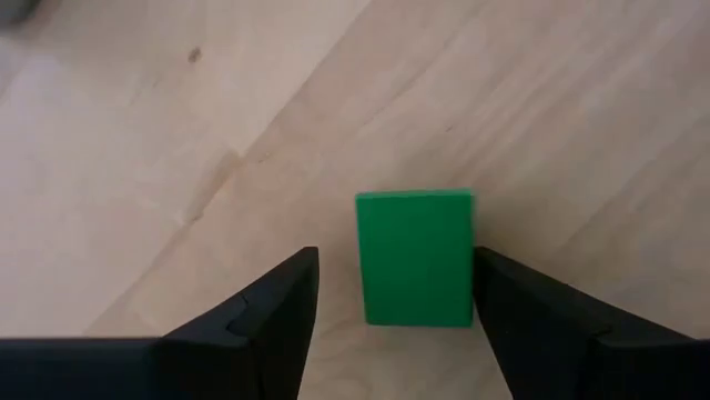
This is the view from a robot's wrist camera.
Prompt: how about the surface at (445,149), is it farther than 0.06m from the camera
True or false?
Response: True

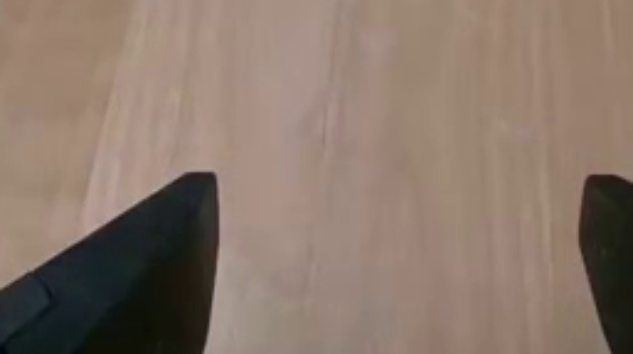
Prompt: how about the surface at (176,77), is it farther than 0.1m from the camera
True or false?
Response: True

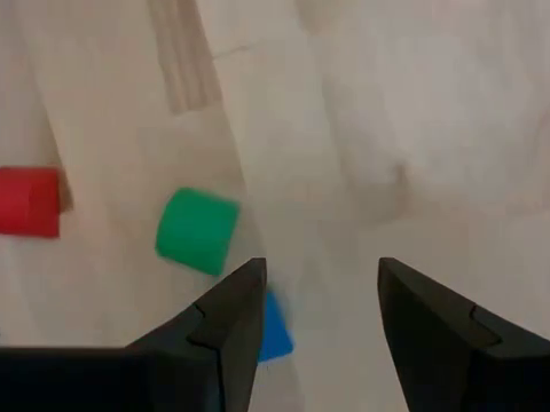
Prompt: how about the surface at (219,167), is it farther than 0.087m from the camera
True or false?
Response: True

